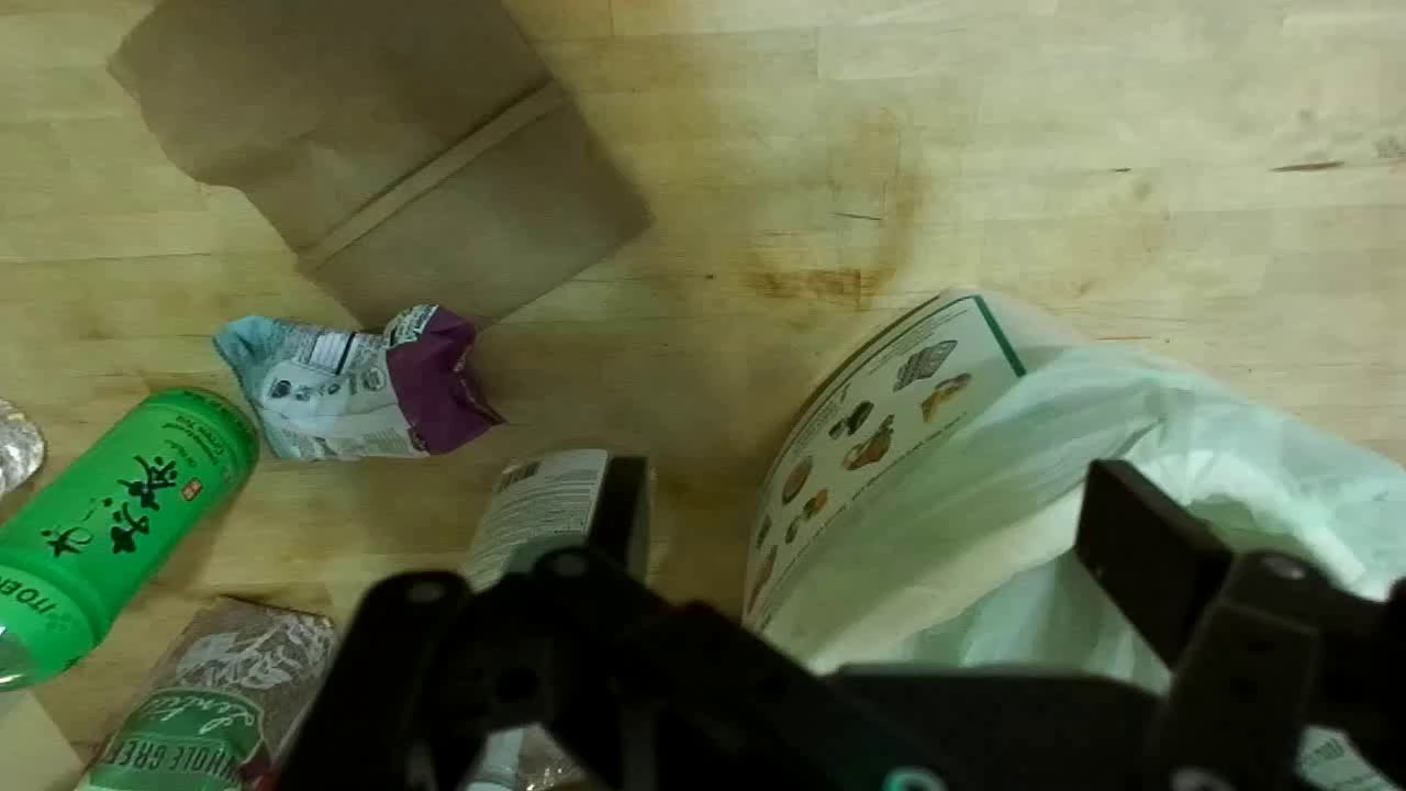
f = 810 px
1. Which is the more faraway one, the pale liner @ column 1241, row 439 or the green bottle @ column 121, row 538?
the green bottle
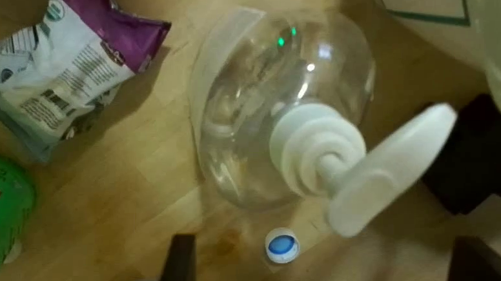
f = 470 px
2. Which is the more faraway one, the crumpled purple-and-white packet @ column 66, row 62 or the small white-and-blue cap @ column 283, row 246?
the small white-and-blue cap
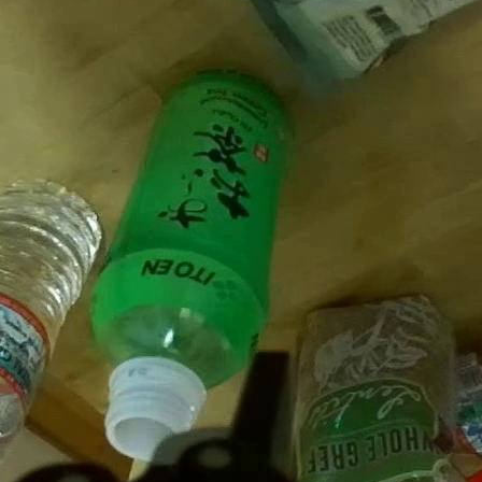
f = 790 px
3. Which is the more faraway one, the green bottle @ column 195, row 215 or the lentil bag @ column 376, row 420?
the lentil bag
